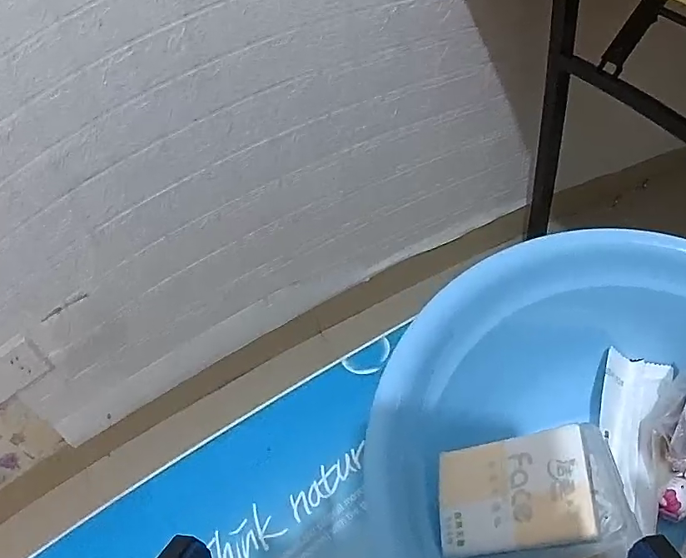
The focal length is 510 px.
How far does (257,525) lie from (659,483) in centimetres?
22.8

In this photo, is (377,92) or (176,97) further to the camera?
(377,92)

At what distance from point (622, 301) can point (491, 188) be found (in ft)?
2.651

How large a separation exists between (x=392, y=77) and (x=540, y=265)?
2.009 ft

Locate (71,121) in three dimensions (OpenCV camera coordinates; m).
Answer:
(-0.359, -0.224, 0.590)

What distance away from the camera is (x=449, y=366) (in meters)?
0.232

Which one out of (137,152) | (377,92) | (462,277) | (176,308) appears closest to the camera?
(462,277)

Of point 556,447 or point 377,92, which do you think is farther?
point 377,92

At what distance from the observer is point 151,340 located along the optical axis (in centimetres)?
87.1

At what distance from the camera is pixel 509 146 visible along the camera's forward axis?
3.171ft

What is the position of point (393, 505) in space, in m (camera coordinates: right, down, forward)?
(0.017, 0.081, 0.171)

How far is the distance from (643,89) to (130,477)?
1.376 m

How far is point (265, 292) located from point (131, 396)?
0.333 meters

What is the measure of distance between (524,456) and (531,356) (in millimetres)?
89

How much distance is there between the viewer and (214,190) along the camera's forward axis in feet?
2.498

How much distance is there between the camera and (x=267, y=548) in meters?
0.257

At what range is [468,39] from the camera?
77.3 cm

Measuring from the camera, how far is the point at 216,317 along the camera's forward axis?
2.998ft

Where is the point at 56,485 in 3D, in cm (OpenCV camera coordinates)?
(-64.8, 40.3, 93.3)

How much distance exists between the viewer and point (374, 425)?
0.195m

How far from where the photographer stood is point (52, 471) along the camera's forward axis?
2.989 feet

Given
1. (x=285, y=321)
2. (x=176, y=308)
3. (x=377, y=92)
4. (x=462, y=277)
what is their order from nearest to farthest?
(x=462, y=277) → (x=377, y=92) → (x=176, y=308) → (x=285, y=321)
